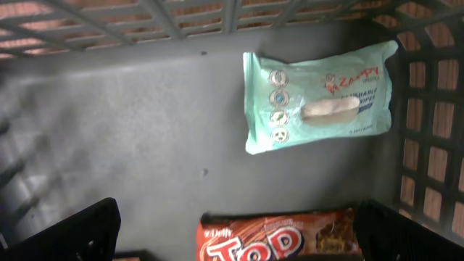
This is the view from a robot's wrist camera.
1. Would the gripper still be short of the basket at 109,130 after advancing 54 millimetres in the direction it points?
yep
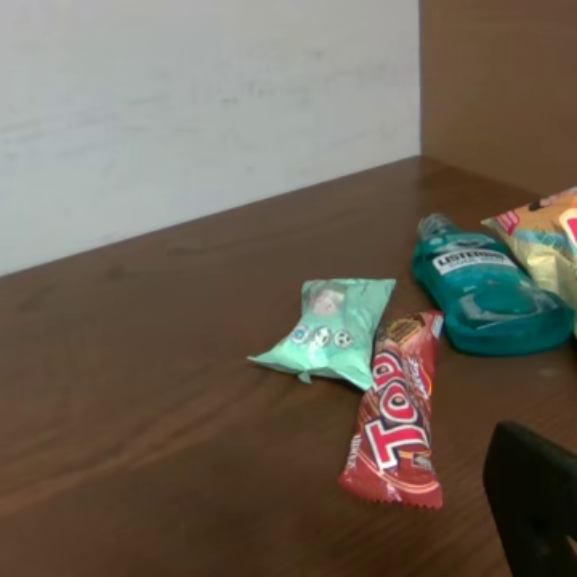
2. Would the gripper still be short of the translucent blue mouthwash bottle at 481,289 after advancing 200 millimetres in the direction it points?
yep
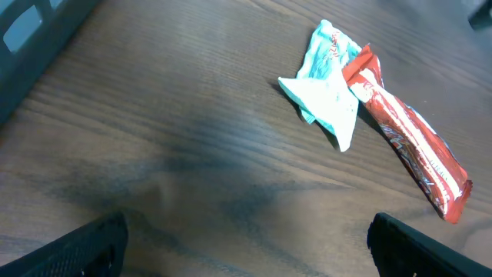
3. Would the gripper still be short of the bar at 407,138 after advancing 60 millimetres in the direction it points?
yep
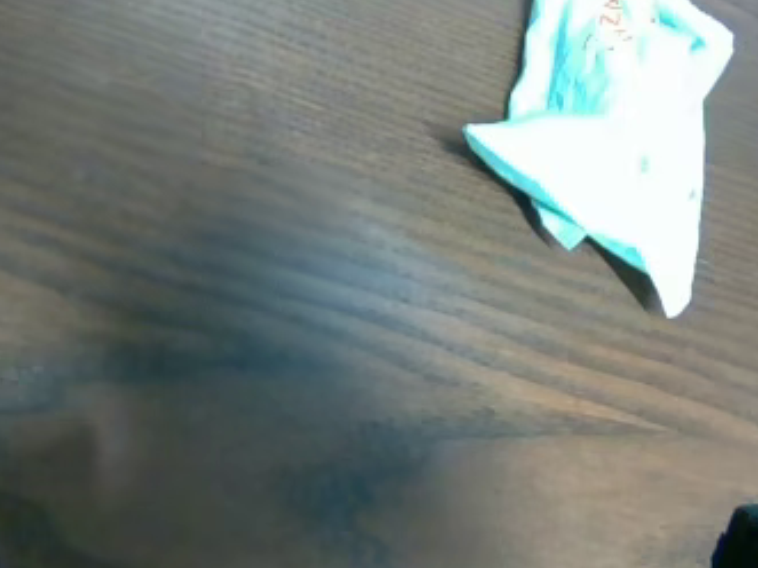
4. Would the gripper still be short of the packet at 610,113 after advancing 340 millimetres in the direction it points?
nope
